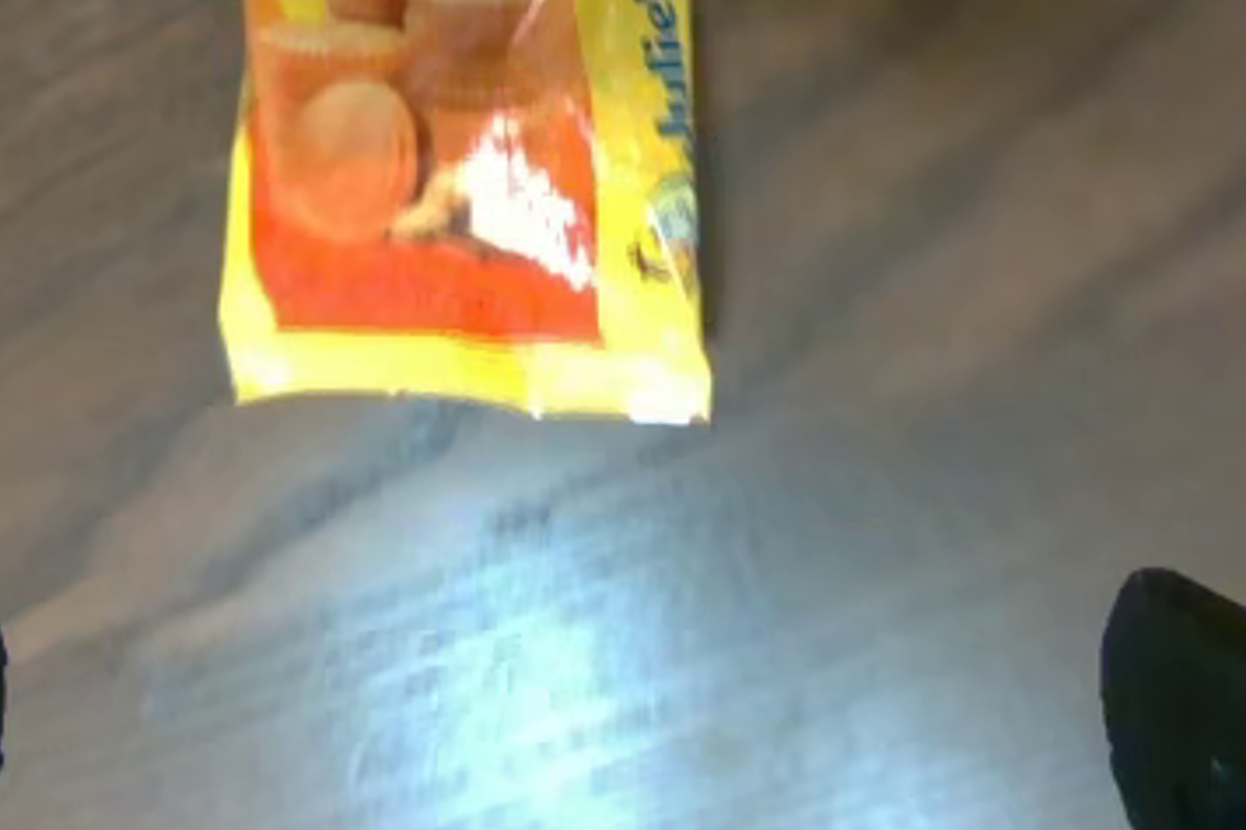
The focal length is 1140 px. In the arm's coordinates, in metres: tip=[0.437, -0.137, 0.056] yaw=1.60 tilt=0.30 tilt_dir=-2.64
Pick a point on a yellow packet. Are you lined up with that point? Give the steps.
Yellow packet: pixel (460, 257)
Where the gripper would land: (606, 420)
Error right in the image ≈ -0.017 m
Error up in the image ≈ 0.026 m
Image right, in the arm's axes = (cos(yaw), sin(yaw)) = (cos(1.60), sin(1.60)) = (-0.029, 1.000)
Image up, in the arm's axes = (-sin(yaw), cos(yaw)) = (-1.000, -0.029)
Move = error right × image right + error up × image up = -0.017 × (-0.029, 1.000) + 0.026 × (-1.000, -0.029) = (-0.026, -0.018) m
Goal = tip + move = (0.437, -0.137) + (-0.026, -0.018) = (0.411, -0.155) m
Distance to move = √((-0.026)² + (-0.018)²) = 0.032 m
Lined up (within 0.02 m)? 0.032 ≥ 0.02, so no
